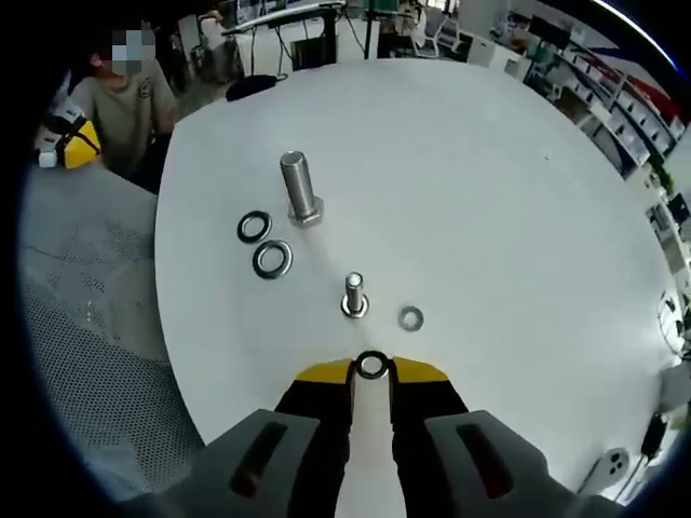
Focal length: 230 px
How far is the thin threaded stud near (354, 292) to the thick upright bolt near (300, 192) in millimetres? -> 90
From the camera's point of view, is the thin threaded stud near (354, 292) more than 60 millimeters away? Answer yes or no. -> Yes
What's the z-distance of the silver washer near (410, 318) from the camera in millimetres? -> 164
Compute the depth of the small dark washer near (373, 364) in camera coordinates. Use millimetres. -> 149
How far back from the lens is the thick upright bolt near (300, 192) in millimetres? -> 163
Is the spot at pixel (438, 330) farther from the camera than the spot at pixel (506, 169)? Answer yes or no. -> No
